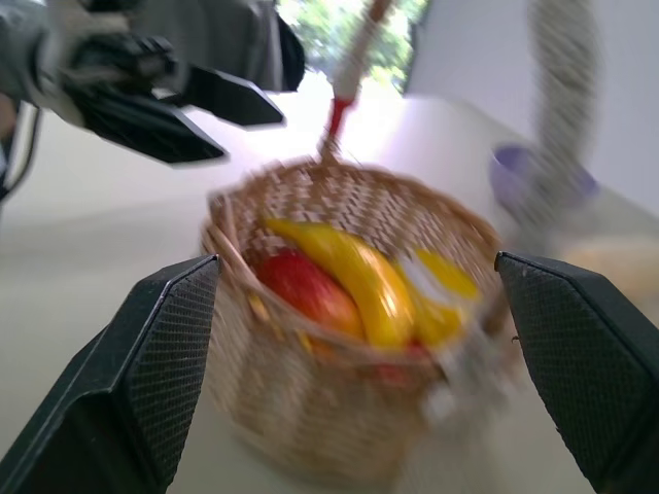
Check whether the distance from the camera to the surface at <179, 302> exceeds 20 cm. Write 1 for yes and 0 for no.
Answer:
0
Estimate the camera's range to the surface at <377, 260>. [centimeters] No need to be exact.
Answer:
27 cm
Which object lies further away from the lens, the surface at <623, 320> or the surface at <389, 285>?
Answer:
the surface at <389, 285>
